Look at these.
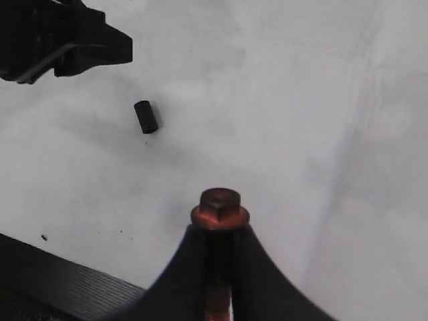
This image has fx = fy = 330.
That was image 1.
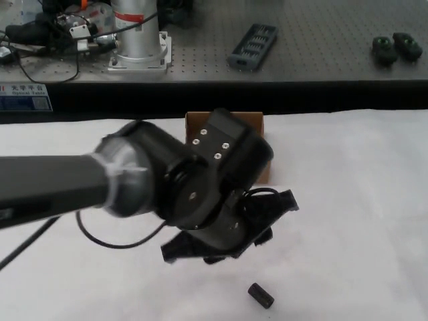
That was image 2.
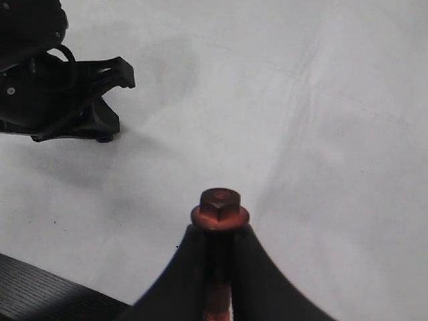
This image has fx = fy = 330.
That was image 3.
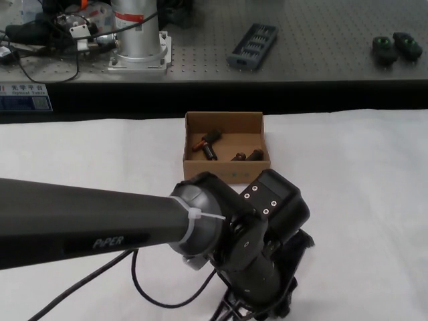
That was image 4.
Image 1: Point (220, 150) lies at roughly 355 mm from the camera.
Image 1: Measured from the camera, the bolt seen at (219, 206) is 98 mm away.
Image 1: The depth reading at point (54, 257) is 354 mm.
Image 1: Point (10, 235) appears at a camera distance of 366 mm.
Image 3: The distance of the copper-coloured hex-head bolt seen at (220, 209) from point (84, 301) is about 294 mm.
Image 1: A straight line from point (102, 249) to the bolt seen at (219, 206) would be 298 mm long.
